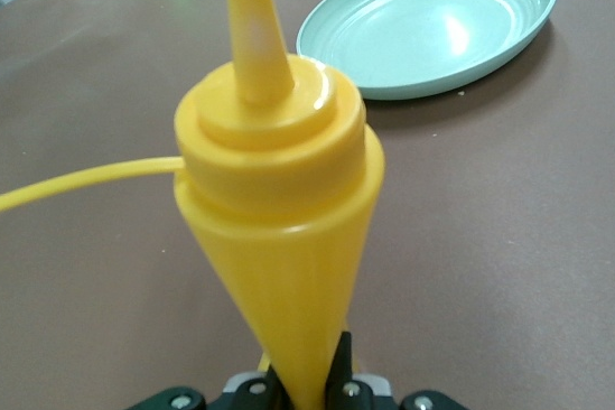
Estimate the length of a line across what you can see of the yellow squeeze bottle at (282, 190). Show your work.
Actual span ≈ 3.6 cm
Edge pixels: (185, 168), (371, 210)
Span in the image = √((371 - 185)² + (210 - 168)²) = 191 px
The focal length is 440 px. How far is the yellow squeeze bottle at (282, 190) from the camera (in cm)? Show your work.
Distance = focal length · actual span / span in the image = 440 · 3.6 / 191 = 8.3 cm
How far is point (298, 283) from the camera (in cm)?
9.0
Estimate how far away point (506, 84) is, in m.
0.287
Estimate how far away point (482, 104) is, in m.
0.281
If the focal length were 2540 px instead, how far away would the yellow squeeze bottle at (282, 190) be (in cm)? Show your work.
Distance = focal length · actual span / span in the image = 2540 · 3.6 / 191 = 47.9 cm
